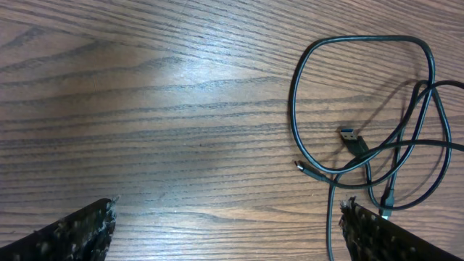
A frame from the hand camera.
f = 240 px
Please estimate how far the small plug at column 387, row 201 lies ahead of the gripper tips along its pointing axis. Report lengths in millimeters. 134 mm
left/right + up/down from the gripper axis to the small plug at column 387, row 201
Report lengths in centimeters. right by 17.8 cm, down by 11.8 cm
